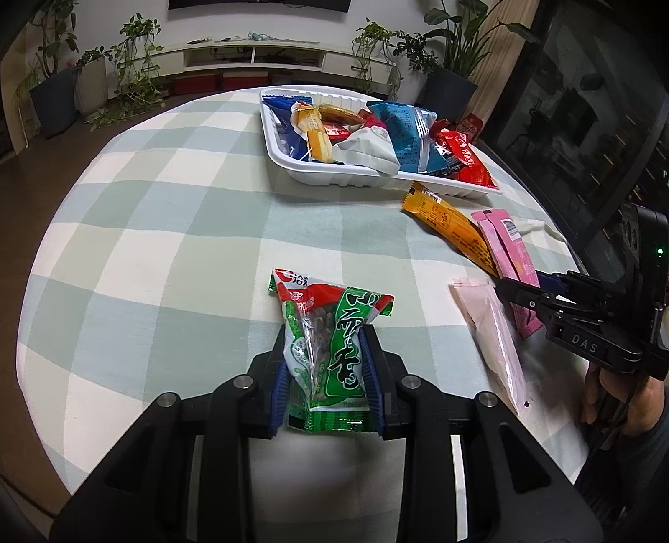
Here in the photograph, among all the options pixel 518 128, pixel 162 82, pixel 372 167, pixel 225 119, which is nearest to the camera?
pixel 372 167

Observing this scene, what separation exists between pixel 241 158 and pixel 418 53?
6.716 ft

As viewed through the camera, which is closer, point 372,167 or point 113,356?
point 113,356

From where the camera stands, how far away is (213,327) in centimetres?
11.7

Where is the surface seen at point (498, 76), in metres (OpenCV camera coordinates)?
(1.560, -1.729, 1.471)

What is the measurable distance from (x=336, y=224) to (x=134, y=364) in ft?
0.495

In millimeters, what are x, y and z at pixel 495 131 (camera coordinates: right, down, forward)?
(1725, -1383, 1971)

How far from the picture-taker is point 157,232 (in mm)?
140

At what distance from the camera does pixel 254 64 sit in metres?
1.294

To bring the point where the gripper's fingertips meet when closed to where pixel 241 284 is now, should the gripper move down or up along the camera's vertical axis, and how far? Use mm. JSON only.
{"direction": "up", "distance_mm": 25}

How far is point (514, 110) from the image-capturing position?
1689mm

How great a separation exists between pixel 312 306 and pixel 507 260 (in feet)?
0.584

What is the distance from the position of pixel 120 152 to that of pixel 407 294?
0.296m

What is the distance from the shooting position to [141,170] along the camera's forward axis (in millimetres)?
171

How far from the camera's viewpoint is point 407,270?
0.547 feet

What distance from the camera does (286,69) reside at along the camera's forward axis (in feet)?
4.695

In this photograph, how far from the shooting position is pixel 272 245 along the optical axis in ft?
0.506

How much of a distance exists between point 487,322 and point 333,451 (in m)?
0.132

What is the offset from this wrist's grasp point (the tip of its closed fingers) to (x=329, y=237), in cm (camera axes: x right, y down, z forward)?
(0.2, -5.3, 3.7)

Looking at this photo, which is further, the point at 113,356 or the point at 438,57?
the point at 438,57

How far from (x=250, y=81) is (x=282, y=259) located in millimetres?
1900

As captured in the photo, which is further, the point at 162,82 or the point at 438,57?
the point at 438,57

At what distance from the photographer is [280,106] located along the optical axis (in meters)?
0.219

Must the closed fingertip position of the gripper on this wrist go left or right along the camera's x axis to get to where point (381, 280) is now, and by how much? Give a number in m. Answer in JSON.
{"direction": "right", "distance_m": 0.033}

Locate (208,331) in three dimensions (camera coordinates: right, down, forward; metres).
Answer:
(-0.058, 0.032, 0.115)

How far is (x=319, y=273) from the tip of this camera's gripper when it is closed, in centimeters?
3.6

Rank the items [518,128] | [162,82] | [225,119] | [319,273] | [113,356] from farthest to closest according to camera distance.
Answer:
[518,128]
[162,82]
[225,119]
[319,273]
[113,356]
